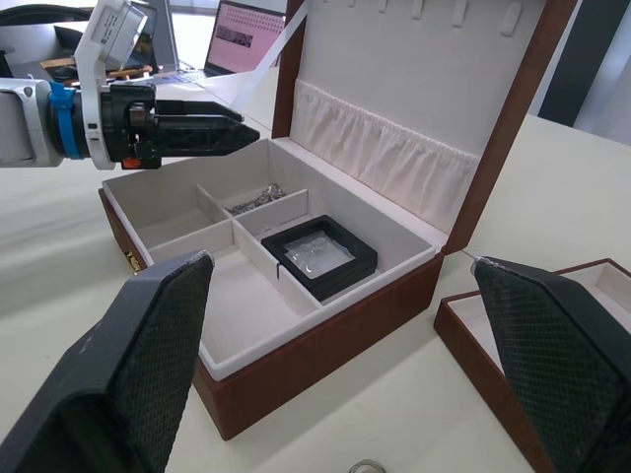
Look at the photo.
What distance separates the spot at pixel [328, 136] from the camera? Roughly is fine.
14 inches
Depth to the spot at pixel [360, 36], please. Roughly is fine.
12 inches
Work out how far the spot at pixel [450, 97] is from the camera's viewpoint. Roughly is fine.
10 inches
